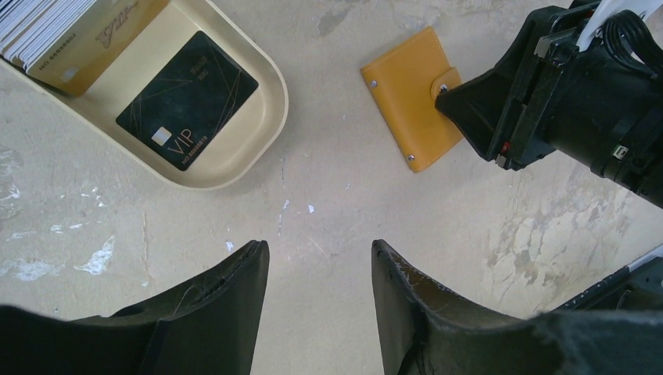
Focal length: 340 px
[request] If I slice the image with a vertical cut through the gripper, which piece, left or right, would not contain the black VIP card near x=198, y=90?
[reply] right
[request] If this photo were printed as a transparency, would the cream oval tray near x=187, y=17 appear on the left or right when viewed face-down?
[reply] right
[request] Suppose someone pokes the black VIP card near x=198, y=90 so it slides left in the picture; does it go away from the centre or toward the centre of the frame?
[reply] away from the centre
